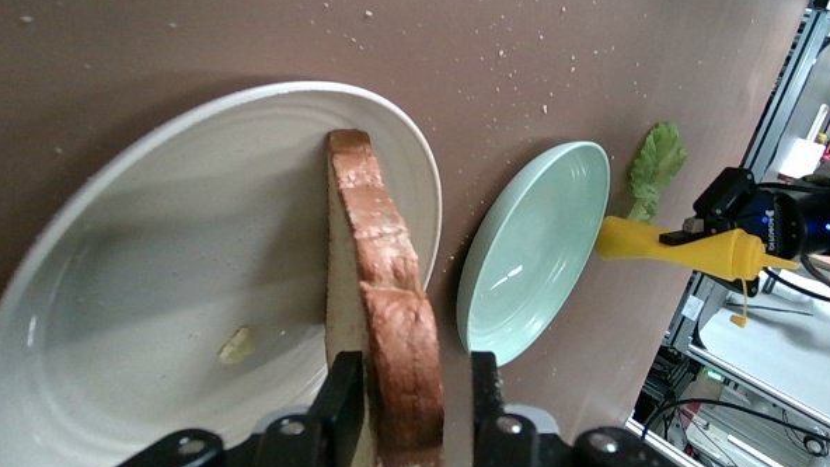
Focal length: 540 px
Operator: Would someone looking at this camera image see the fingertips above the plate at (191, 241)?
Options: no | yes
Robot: no
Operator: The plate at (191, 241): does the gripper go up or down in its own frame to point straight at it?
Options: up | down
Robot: up
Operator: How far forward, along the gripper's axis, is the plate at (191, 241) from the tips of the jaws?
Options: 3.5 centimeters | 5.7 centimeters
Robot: 3.5 centimeters
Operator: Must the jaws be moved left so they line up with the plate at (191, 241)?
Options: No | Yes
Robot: Yes
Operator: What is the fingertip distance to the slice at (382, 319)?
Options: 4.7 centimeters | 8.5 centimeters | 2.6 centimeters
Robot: 2.6 centimeters
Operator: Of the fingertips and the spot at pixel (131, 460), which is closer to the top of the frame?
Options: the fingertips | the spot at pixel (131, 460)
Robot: the fingertips
